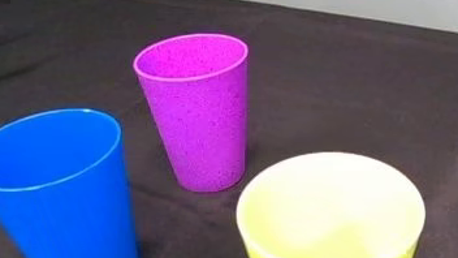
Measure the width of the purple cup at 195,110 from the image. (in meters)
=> Just about 0.05 meters.
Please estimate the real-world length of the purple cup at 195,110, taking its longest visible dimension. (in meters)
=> Maybe 0.10 meters.
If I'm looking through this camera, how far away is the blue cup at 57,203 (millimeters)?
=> Its depth is about 199 millimeters.
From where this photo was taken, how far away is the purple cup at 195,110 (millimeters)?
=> The depth is 273 millimeters.
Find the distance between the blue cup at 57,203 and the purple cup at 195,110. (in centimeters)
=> approx 10 centimeters
